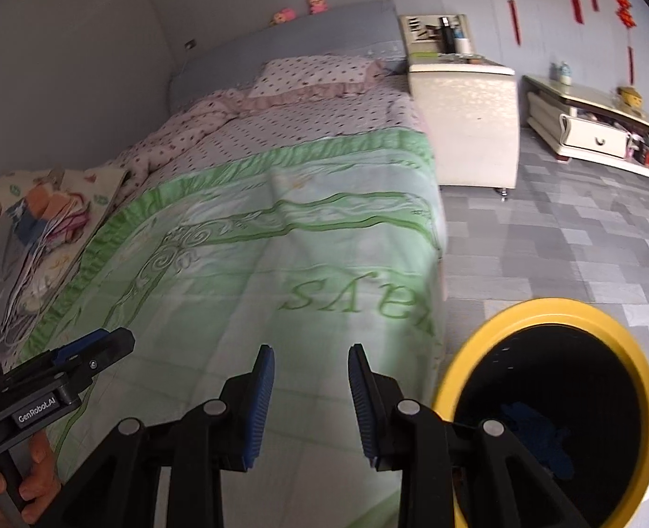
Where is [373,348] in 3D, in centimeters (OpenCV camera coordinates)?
(5.0, 8.4, 27.9)

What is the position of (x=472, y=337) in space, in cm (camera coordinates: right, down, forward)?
(13.2, 6.3, 22.7)

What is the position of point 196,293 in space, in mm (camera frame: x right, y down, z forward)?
(-202, 46, 424)

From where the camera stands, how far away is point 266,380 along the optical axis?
3.94 inches

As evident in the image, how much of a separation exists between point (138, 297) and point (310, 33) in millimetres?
1981

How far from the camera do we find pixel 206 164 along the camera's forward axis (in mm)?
987

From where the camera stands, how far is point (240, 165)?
0.84 metres

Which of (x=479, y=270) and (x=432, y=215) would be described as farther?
(x=479, y=270)

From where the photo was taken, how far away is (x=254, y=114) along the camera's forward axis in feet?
4.90

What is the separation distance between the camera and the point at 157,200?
2.725ft

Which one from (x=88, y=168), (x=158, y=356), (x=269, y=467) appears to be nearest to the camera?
(x=269, y=467)

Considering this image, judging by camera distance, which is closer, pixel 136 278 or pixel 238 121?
pixel 136 278

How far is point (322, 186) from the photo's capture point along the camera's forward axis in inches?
21.83

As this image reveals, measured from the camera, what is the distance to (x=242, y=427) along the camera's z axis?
0.07 metres

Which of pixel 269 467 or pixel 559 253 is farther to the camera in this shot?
pixel 559 253

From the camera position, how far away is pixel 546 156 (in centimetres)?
135.1

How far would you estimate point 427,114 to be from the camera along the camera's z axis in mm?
1014

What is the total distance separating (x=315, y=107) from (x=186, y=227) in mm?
1053

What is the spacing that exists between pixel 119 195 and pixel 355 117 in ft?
3.38

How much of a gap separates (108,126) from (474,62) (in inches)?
92.65

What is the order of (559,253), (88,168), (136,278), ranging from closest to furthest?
(136,278), (559,253), (88,168)

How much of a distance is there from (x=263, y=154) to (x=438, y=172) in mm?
790

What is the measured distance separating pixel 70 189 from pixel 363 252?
1305 mm
